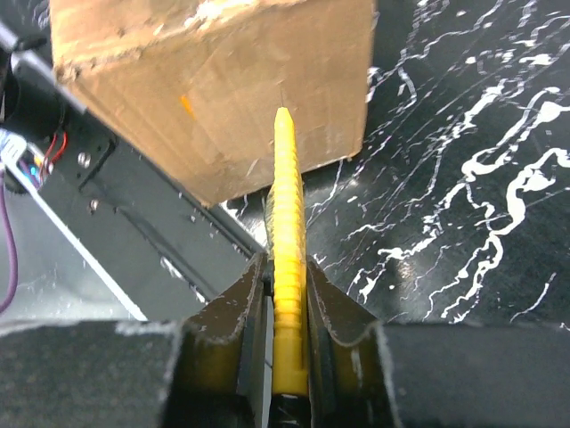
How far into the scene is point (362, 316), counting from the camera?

8.3 centimeters.

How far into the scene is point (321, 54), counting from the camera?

17.6 centimeters.

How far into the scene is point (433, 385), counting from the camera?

3.1 centimeters.

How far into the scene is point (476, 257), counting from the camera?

29.2 centimeters.

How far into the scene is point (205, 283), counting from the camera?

35.0 centimeters.

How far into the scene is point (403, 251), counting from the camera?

30.9 centimeters.

